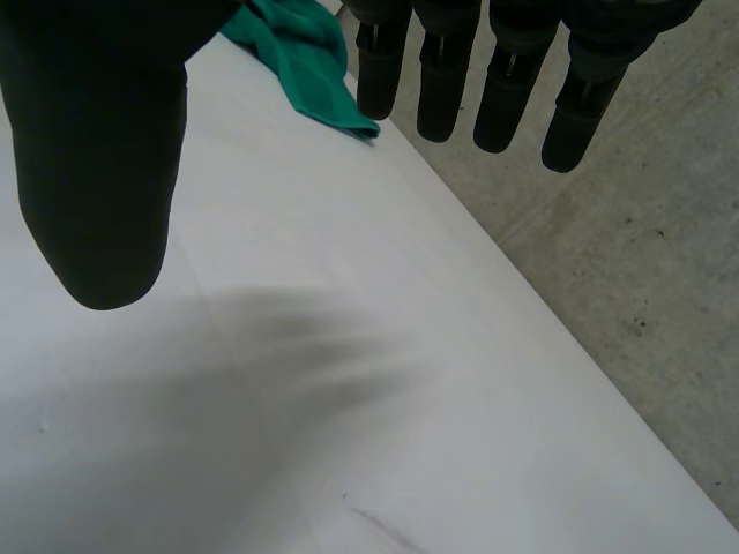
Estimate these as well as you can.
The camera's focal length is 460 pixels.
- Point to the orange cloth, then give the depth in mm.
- Not in frame.
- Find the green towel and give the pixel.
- (303, 52)
